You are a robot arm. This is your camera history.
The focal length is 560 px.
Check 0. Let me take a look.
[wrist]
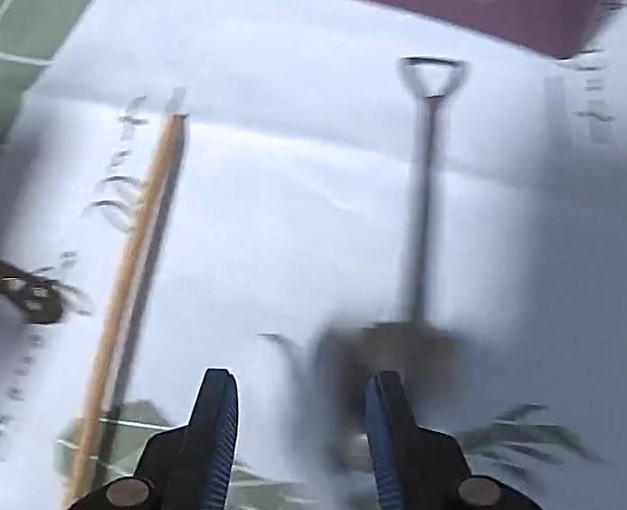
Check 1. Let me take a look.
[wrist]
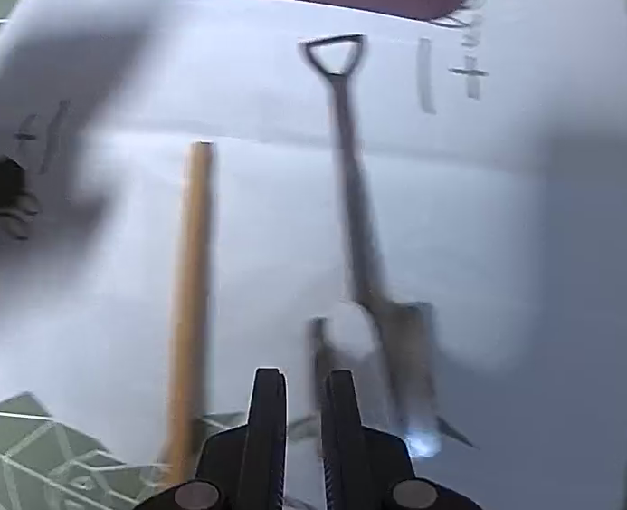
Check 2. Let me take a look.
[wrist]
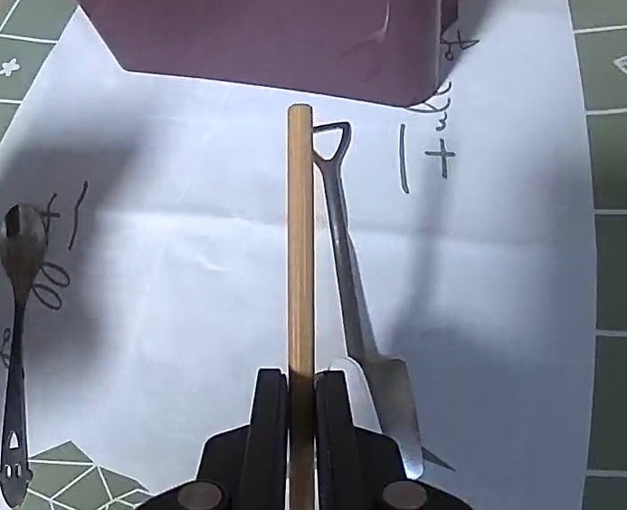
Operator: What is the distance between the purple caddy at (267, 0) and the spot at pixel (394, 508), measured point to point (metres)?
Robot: 0.193 metres.
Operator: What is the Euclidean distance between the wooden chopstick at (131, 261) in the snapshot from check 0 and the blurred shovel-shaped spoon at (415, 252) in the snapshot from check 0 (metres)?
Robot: 0.097 metres.
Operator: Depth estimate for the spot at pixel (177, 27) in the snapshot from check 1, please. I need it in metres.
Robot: 0.221 metres.
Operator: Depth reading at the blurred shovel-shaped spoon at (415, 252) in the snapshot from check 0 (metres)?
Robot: 0.175 metres.
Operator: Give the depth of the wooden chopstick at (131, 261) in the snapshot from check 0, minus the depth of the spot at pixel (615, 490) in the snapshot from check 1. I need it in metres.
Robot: 0.065 metres.
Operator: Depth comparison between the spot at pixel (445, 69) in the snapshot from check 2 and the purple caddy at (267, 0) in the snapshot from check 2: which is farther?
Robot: The spot at pixel (445, 69) in the snapshot from check 2.
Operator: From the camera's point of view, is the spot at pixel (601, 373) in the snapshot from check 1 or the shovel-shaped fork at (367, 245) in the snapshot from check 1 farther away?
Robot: The shovel-shaped fork at (367, 245) in the snapshot from check 1.
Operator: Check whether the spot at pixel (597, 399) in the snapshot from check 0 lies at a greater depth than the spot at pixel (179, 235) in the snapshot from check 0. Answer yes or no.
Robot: No.
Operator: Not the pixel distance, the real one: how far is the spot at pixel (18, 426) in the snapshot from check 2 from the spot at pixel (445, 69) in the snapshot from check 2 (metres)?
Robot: 0.245 metres.
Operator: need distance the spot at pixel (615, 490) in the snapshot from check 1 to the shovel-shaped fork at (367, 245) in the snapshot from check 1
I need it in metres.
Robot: 0.101 metres.
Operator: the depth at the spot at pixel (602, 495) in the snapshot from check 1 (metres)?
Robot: 0.123 metres.
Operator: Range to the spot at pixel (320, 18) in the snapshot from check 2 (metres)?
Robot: 0.206 metres.
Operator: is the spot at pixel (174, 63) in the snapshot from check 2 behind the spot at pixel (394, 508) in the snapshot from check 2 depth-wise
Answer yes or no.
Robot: Yes.
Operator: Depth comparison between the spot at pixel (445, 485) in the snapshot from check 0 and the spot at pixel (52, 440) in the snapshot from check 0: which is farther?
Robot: The spot at pixel (52, 440) in the snapshot from check 0.
